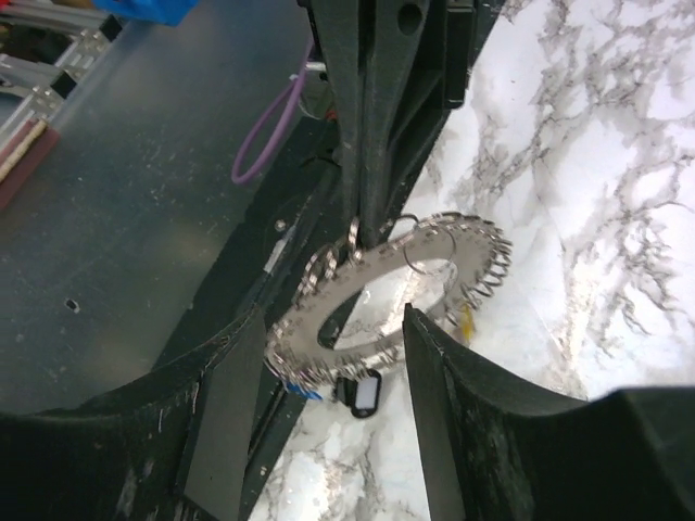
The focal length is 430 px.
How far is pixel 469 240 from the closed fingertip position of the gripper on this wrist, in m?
0.082

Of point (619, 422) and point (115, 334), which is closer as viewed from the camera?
point (619, 422)

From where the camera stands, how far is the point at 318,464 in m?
0.332

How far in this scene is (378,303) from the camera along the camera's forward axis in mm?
375

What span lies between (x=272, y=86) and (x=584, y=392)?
1.511 ft

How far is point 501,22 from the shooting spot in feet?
1.569

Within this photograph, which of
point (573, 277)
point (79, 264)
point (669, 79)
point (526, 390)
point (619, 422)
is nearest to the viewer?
point (619, 422)

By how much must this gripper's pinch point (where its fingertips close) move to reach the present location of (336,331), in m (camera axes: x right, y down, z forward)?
(-0.007, 0.041, 0.227)

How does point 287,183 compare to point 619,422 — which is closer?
point 619,422

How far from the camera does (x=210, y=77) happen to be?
554 mm

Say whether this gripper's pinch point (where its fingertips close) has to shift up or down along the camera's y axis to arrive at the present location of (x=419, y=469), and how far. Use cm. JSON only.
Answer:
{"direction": "down", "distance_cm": 13.3}

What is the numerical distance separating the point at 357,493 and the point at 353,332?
12.4 centimetres

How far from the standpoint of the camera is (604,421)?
0.039m

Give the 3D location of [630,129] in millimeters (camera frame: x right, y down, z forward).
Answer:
(257, -122, 386)

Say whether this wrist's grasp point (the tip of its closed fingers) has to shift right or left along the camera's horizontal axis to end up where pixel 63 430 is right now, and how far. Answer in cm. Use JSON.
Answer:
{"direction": "left", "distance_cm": 2.6}

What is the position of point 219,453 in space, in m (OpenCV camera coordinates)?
(-0.031, 0.045, 0.099)

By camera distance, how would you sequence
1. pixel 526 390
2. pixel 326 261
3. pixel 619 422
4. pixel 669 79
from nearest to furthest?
pixel 619 422
pixel 526 390
pixel 326 261
pixel 669 79

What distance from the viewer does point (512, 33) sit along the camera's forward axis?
468 millimetres

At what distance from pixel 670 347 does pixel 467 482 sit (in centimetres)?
31.8

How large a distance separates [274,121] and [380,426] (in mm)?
351

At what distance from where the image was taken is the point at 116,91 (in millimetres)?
589

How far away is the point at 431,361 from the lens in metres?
0.103

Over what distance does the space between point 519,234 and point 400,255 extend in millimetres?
229

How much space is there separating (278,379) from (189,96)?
0.392 m

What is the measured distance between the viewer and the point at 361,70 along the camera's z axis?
152 mm

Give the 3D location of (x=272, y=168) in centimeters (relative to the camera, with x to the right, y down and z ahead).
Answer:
(-8.5, -10.2, 46.5)

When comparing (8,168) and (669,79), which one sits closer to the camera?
(669,79)
